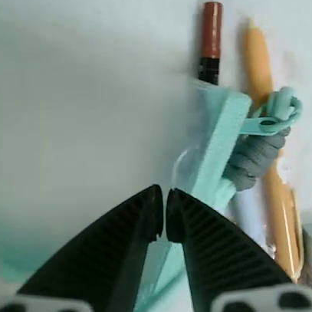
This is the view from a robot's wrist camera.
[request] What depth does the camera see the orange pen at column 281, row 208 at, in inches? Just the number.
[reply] 6.9
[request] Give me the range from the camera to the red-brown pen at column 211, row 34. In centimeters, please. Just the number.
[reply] 16.4
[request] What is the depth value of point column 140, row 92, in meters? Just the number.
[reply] 0.175
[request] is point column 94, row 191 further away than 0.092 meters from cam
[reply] yes
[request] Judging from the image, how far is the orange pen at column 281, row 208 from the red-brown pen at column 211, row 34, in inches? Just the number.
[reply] 3.7
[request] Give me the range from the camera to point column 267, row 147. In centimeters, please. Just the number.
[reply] 16.4
